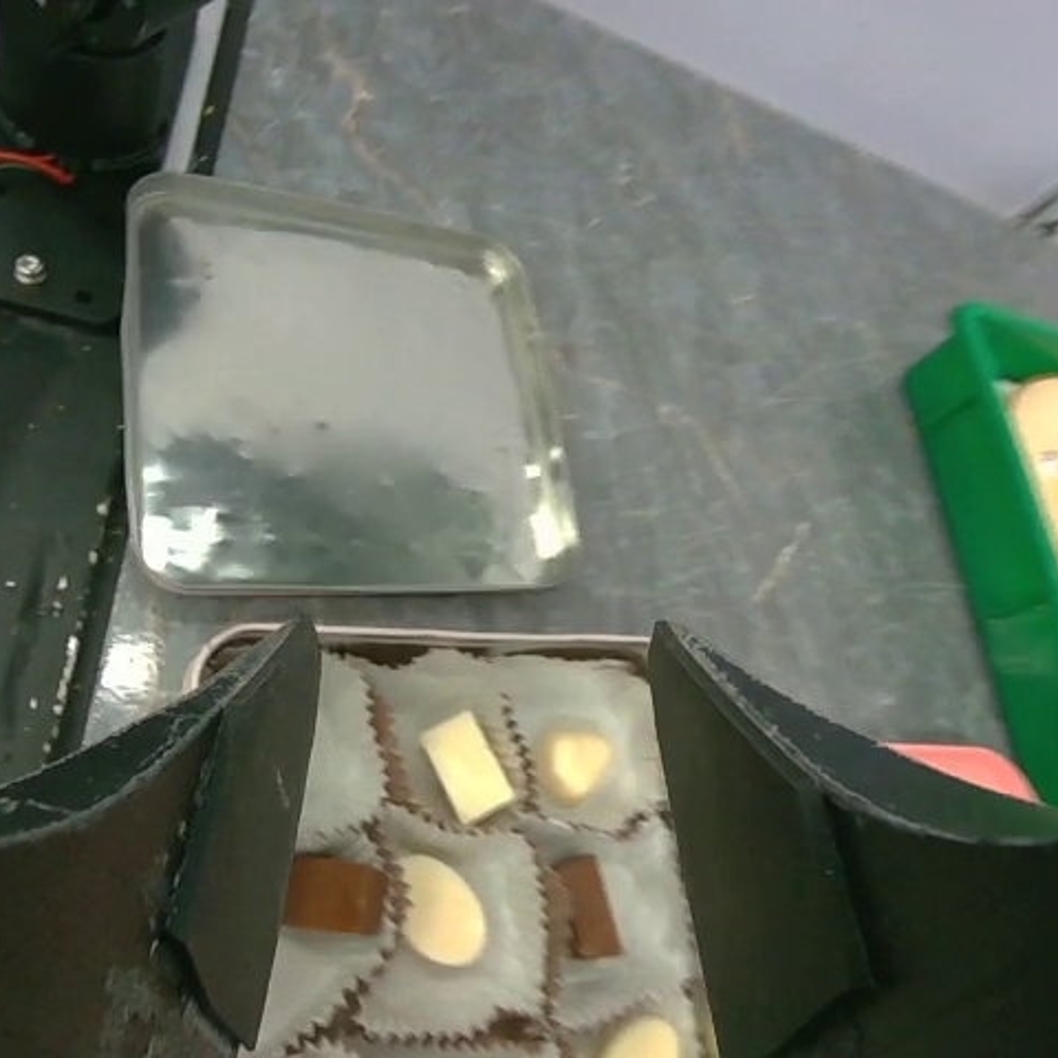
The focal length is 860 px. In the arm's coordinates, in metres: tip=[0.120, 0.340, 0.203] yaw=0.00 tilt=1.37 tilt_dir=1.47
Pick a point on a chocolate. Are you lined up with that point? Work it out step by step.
Chocolate: pixel (336, 893)
Spot straight below the gripper: (257, 815)
Error right in the picture ~ 0.020 m
Error up in the picture ~ -0.027 m
Picture right, in the arm's axes = (cos(yaw), sin(yaw)) = (cos(0.00), sin(0.00)) = (1.000, 0.000)
Picture up, in the arm's axes = (-sin(yaw), cos(yaw)) = (0.000, 1.000)
Move = error right * picture right + error up * picture up = 0.020 * (1.000, 0.000) + (-0.027) * (0.000, 1.000) = (0.020, -0.027) m
Target = tip + move = (0.120, 0.340) + (0.020, -0.027) = (0.140, 0.313) m
Length of the move = sqrt(0.020**2 + (-0.027)**2) = 0.034 m
Lined up (within 0.02 m)? 0.034 >= 0.02, so no
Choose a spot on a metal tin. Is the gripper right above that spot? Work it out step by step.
Metal tin: pixel (340, 413)
Spot straight below the gripper: (257, 815)
Error right in the picture ~ 0.014 m
Error up in the picture ~ 0.168 m
Picture right, in the arm's axes = (cos(yaw), sin(yaw)) = (cos(0.00), sin(0.00)) = (1.000, 0.000)
Picture up, in the arm's axes = (-sin(yaw), cos(yaw)) = (0.000, 1.000)
Move = error right * picture right + error up * picture up = 0.014 * (1.000, 0.000) + 0.168 * (0.000, 1.000) = (0.014, 0.168) m
Target = tip + move = (0.120, 0.340) + (0.014, 0.168) = (0.134, 0.508) m
Length of the move = sqrt(0.014**2 + 0.168**2) = 0.169 m
Lined up (within 0.02 m)? 0.169 >= 0.02, so no
